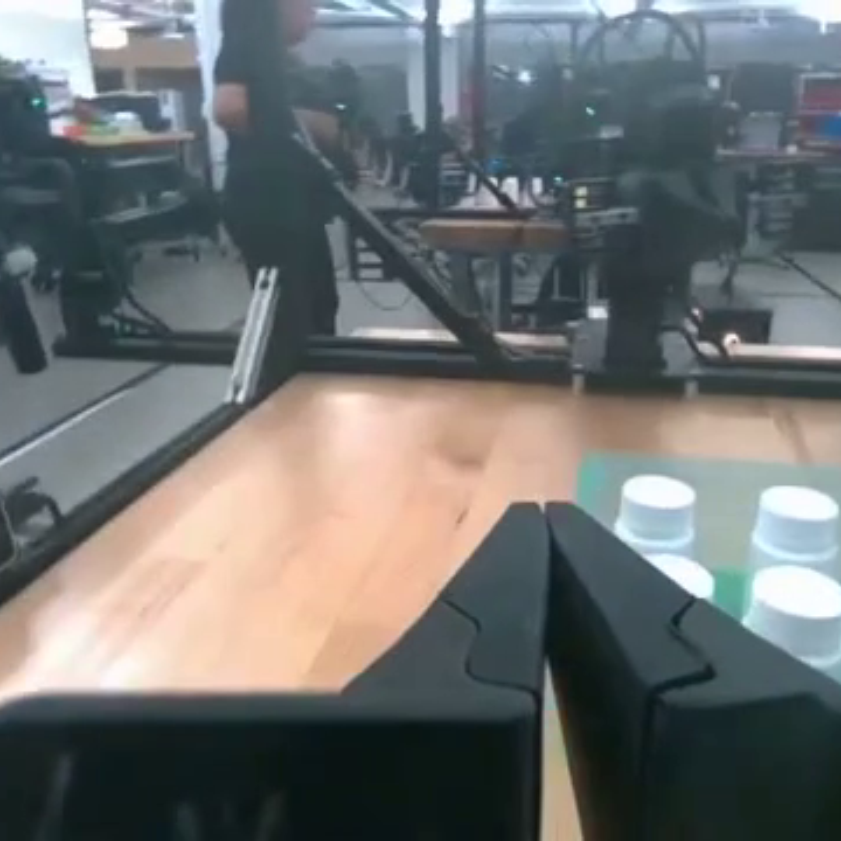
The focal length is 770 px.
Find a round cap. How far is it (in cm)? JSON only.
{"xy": [657, 501], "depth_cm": 37.2}
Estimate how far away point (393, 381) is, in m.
0.77
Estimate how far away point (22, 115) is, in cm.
78.8
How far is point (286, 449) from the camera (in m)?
0.61
